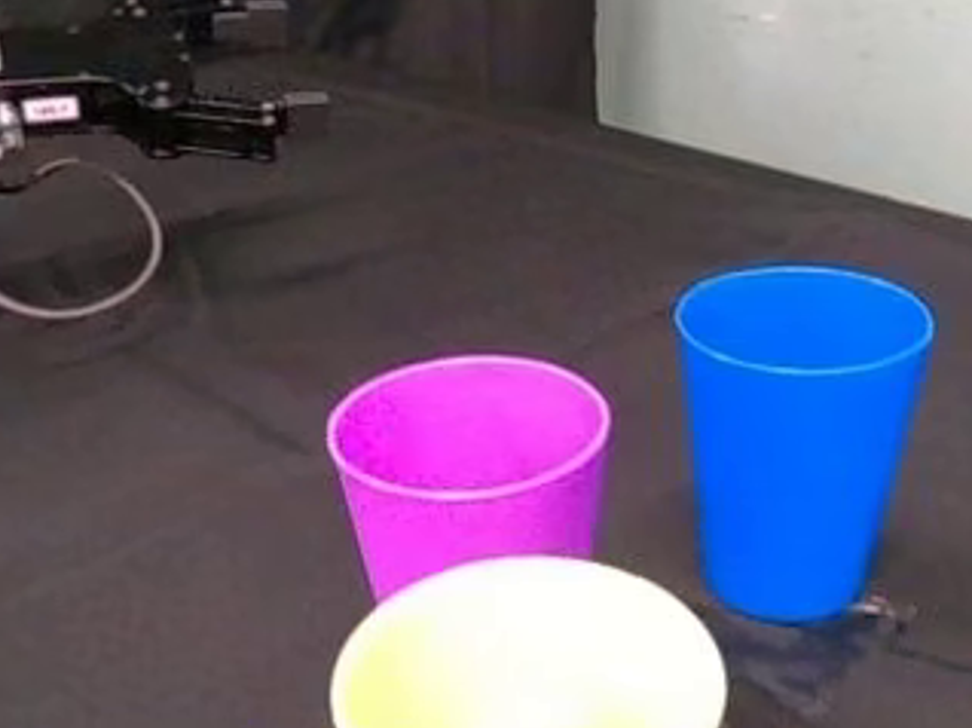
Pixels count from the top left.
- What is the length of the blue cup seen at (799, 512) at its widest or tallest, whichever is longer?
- The overall length of the blue cup seen at (799, 512) works out to 9.6 centimeters.
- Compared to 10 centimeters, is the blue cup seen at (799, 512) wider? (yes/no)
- No
